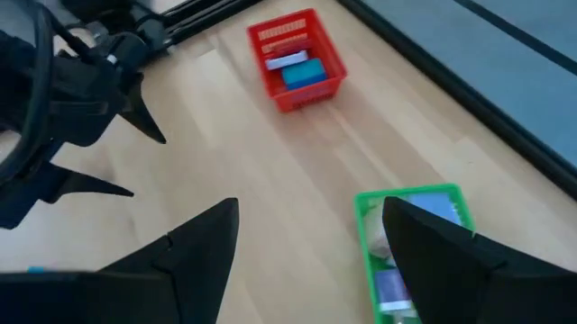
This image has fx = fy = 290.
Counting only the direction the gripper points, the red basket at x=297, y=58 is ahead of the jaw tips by 38.6 cm.
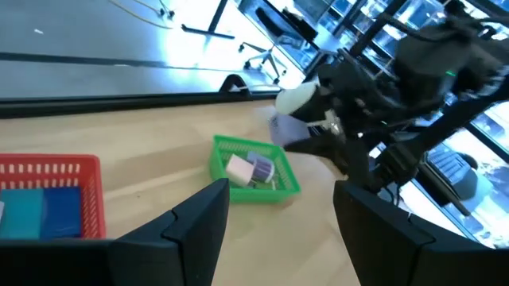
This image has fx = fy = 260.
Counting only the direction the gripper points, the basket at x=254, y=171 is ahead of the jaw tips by 30.3 cm.
